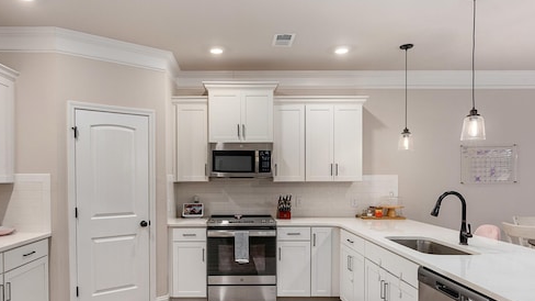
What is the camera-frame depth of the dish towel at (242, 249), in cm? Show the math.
Edges: (241, 230), (242, 263)
Physical span across the view ≈ 35.9 cm
Apparent span = √((242 - 241)² + (263 - 230)²) = 33 px
Focal length ≈ 350 px
Distance from the camera = focal length × physical span / apparent span = 350 × 35.9 / 33 = 380.8 cm
